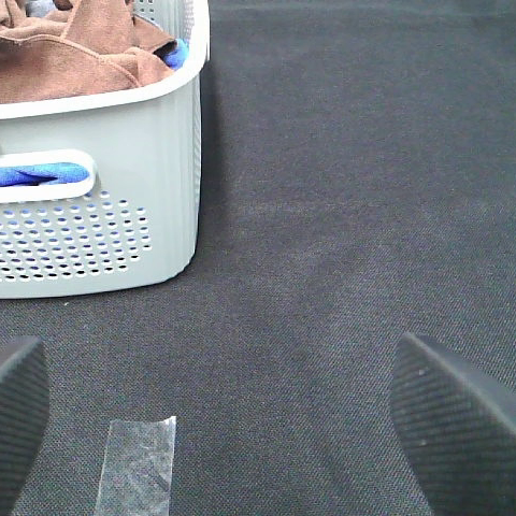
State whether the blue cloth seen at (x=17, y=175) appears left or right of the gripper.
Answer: left
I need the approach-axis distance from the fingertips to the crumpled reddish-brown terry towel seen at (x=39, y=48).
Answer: ~37.3 centimetres
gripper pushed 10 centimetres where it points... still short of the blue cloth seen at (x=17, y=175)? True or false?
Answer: true
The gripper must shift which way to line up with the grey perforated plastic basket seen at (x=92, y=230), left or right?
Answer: left
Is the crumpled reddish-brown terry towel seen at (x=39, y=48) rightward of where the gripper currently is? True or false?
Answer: false
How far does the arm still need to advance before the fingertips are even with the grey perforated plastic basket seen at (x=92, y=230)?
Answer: ~23.7 centimetres
